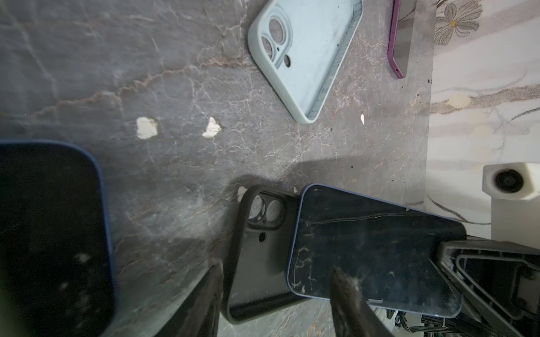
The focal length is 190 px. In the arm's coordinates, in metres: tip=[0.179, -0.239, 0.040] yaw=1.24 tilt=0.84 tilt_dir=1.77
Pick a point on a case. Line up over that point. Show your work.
Case: pixel (257, 262)
Where the gripper would land: (241, 253)
Gap right in the picture ≈ 0.012 m
Gap up in the picture ≈ -0.012 m
Picture right, in the arm's axes = (cos(yaw), sin(yaw)) = (cos(1.24), sin(1.24)) = (0.325, 0.946)
Picture up, in the arm's axes = (-sin(yaw), cos(yaw)) = (-0.946, 0.325)
Move = gap right × picture right + gap up × picture up = 0.012 × (0.325, 0.946) + (-0.012) × (-0.946, 0.325) = (0.015, 0.007) m
Goal = tip + move = (0.179, -0.239) + (0.015, 0.007) = (0.194, -0.232) m
Length of the move = √(0.015² + 0.007²) = 0.017 m
Lined up to begin with (within 0.02 m)? 0.017 < 0.02, so yes
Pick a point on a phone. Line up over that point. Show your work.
Phone: pixel (373, 248)
Where the gripper would land: (241, 253)
Gap right in the picture ≈ 0.081 m
Gap up in the picture ≈ -0.009 m, ignoring height (the point only appears above the landing spot because of the viewpoint)
Picture right, in the arm's axes = (cos(yaw), sin(yaw)) = (cos(1.24), sin(1.24)) = (0.325, 0.946)
Picture up, in the arm's axes = (-sin(yaw), cos(yaw)) = (-0.946, 0.325)
Move = gap right × picture right + gap up × picture up = 0.081 × (0.325, 0.946) + (-0.009) × (-0.946, 0.325) = (0.035, 0.074) m
Goal = tip + move = (0.179, -0.239) + (0.035, 0.074) = (0.214, -0.165) m
Length of the move = √(0.035² + 0.074²) = 0.082 m
Lined up to begin with (within 0.02 m)? 0.082 ≥ 0.02, so no
